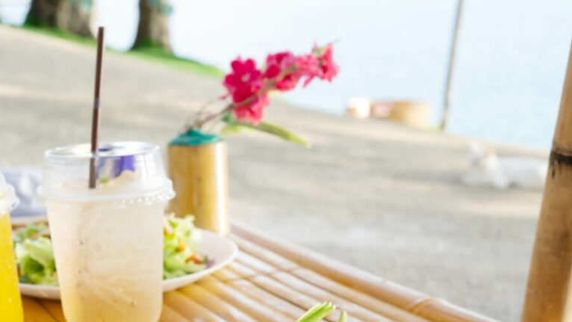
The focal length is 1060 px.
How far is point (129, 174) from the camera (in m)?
0.713
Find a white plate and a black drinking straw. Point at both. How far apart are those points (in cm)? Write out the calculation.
White plate: pixel (206, 247), depth ≈ 96.4 cm
Black drinking straw: pixel (97, 105), depth ≈ 68.5 cm
Offset across the image ≈ 10.4 cm
Depth offset = 96.4 - 68.5 = 27.9 cm
Straight-line distance = sqrt(offset across the image^2 + depth offset^2) = sqrt(10.4^2 + 27.9^2) = 29.8 cm
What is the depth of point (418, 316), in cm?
81.4
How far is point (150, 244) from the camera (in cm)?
74.8
